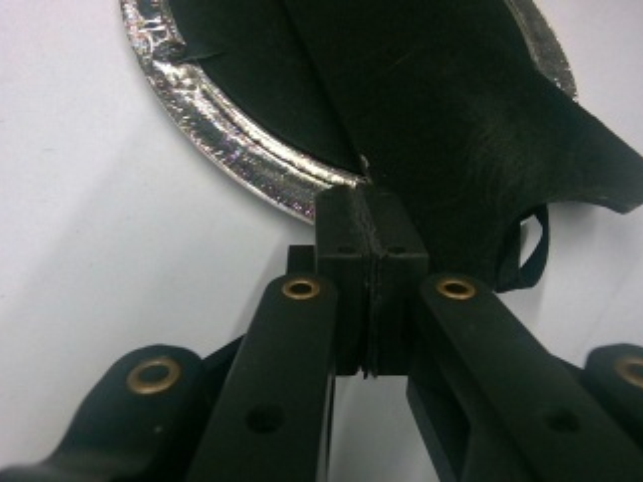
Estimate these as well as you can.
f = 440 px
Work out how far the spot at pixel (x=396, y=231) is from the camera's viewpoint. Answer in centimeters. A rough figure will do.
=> 8
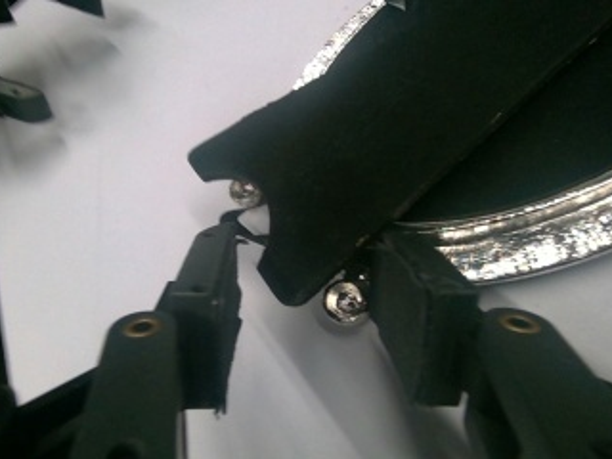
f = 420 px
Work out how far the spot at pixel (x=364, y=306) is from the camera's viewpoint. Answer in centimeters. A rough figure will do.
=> 10
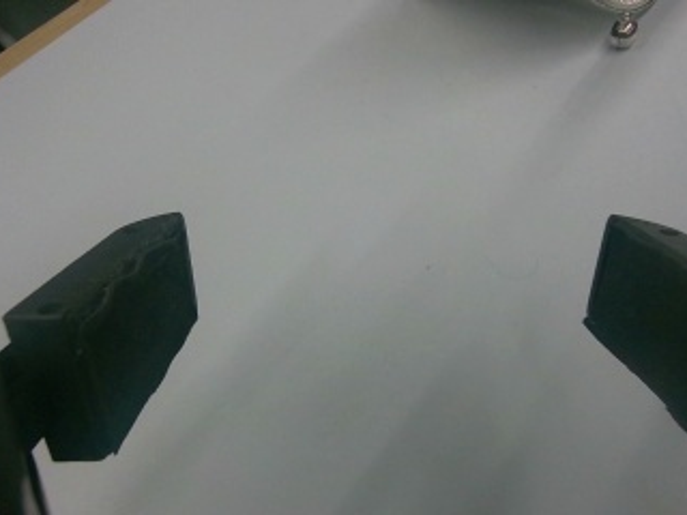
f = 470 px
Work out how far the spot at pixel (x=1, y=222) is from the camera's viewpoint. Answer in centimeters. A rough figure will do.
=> 25
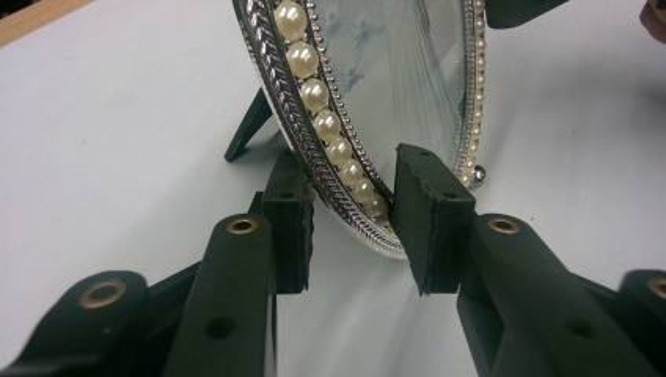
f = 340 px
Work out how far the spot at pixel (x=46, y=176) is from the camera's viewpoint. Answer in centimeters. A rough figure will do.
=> 19
